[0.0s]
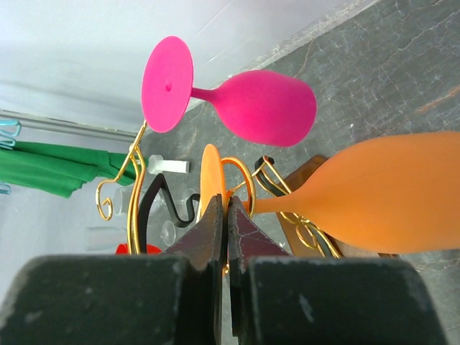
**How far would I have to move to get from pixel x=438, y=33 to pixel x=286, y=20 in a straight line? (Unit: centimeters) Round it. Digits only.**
19

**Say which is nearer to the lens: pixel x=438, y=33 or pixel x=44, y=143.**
pixel x=438, y=33

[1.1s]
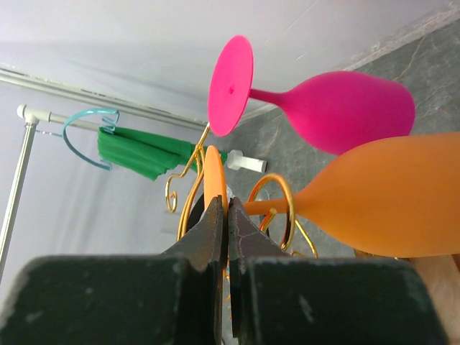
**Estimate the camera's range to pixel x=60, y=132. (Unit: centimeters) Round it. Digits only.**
73

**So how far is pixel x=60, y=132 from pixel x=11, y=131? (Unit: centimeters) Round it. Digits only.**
19

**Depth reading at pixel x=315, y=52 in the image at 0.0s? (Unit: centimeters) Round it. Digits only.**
45

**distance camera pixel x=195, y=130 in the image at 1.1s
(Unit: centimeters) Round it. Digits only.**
103

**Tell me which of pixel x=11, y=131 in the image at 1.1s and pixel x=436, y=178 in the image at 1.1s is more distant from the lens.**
pixel x=11, y=131 in the image at 1.1s

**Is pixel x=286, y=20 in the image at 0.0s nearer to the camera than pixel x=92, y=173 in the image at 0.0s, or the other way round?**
pixel x=286, y=20 in the image at 0.0s

